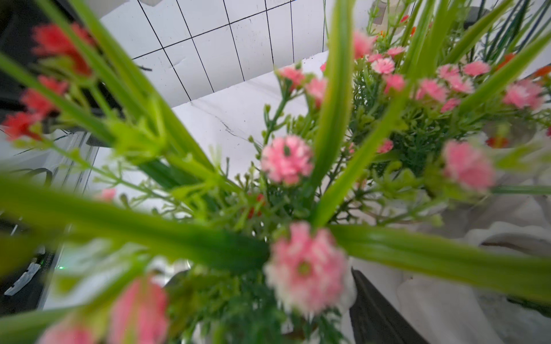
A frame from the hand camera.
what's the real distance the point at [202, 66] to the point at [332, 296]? Approximately 48.4 centimetres
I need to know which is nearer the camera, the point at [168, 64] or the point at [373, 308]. The point at [373, 308]
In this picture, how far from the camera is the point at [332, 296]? Approximately 5.1 centimetres
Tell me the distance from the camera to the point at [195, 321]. Approximately 6.6 centimetres
